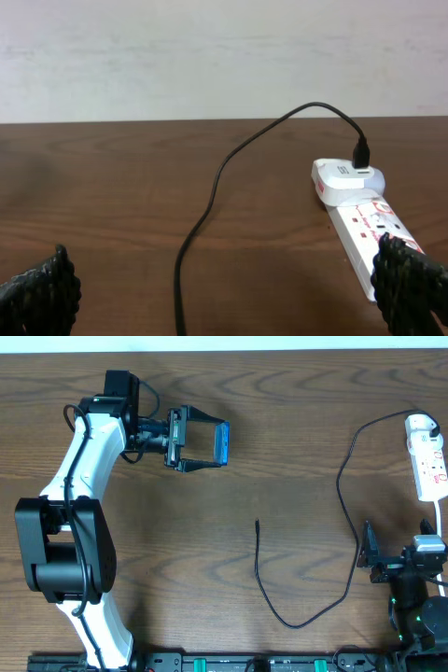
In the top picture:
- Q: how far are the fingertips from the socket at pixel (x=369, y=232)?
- 0.257 m
